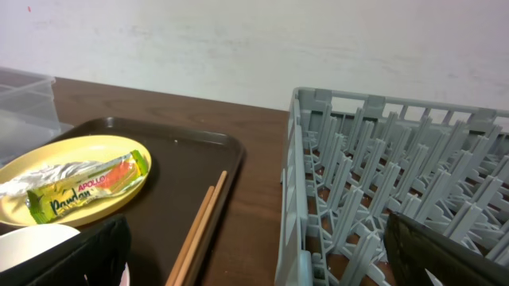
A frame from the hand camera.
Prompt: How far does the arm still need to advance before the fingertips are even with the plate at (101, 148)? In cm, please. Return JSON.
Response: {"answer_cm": 28.6}

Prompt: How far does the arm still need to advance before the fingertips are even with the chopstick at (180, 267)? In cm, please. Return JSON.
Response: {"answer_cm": 10.5}

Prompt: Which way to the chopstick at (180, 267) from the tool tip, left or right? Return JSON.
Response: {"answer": "left"}

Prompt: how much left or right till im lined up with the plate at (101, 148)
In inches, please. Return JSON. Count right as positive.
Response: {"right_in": -9.3}

